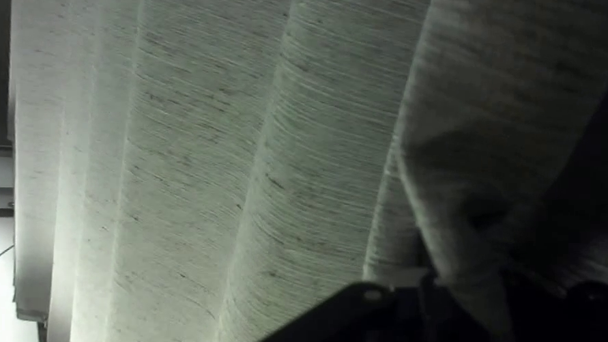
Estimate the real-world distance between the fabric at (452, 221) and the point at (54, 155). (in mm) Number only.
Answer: 1210
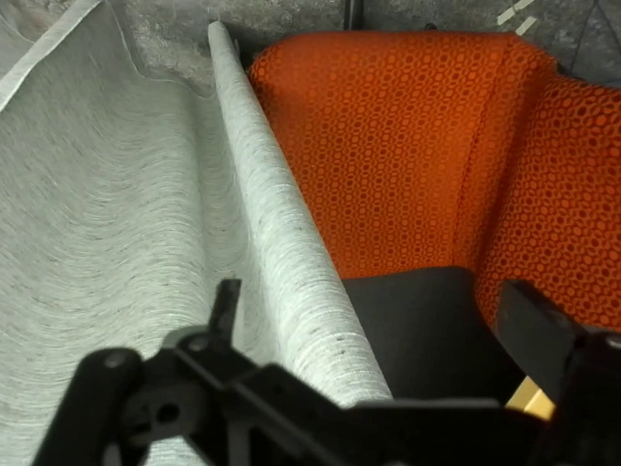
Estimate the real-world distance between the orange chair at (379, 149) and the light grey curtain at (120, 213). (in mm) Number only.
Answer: 442
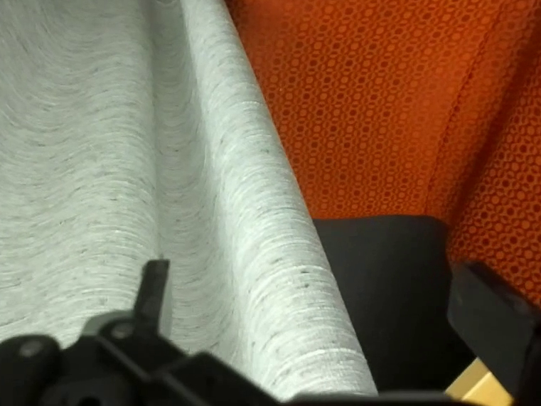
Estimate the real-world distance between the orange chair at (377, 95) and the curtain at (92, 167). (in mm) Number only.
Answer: 499
